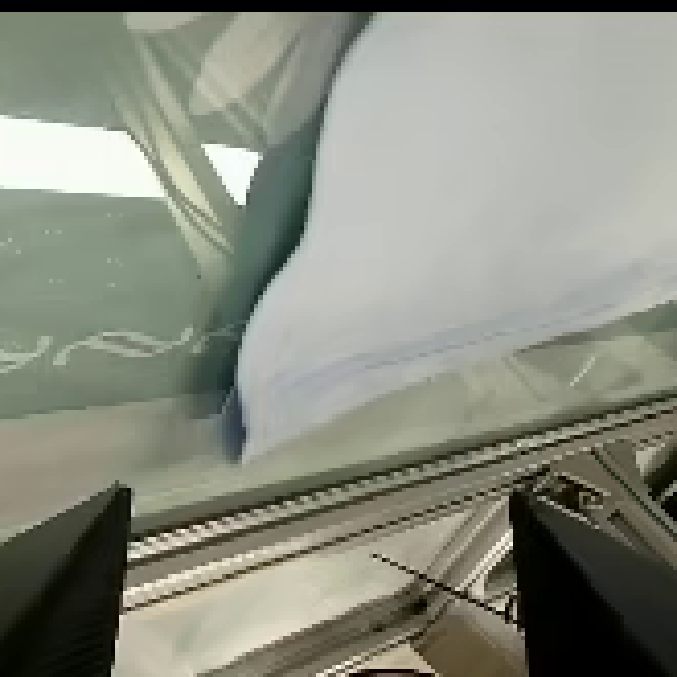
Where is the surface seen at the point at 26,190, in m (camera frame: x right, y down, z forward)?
(-0.053, -0.025, 0.169)

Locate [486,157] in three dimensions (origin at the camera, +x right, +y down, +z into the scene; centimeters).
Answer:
(3.7, -4.5, 24.8)

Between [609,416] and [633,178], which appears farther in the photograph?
[609,416]

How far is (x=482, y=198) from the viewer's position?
261mm

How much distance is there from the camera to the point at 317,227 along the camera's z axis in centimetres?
22.6

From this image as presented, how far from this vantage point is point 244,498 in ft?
1.000

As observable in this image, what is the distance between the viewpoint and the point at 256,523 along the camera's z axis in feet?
1.062

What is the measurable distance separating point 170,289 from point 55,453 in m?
0.050

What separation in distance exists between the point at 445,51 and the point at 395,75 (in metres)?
0.013

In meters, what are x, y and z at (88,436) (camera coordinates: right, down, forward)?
(-0.059, 0.023, 0.230)

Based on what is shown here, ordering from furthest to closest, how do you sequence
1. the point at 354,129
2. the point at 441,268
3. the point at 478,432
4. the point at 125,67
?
the point at 478,432 → the point at 441,268 → the point at 354,129 → the point at 125,67

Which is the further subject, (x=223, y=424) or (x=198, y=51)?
(x=223, y=424)

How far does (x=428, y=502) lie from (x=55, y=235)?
0.259 m

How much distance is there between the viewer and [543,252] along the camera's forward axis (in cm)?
30.5

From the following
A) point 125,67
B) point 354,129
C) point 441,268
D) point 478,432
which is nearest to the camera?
point 125,67

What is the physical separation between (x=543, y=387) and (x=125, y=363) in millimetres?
220

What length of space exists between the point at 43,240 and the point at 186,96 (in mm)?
37

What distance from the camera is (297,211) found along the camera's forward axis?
21.8 cm

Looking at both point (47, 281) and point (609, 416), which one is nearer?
point (47, 281)

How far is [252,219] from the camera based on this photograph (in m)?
0.211

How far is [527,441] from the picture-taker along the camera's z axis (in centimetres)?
43.0

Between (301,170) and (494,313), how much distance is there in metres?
0.126

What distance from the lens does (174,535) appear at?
29.4 cm
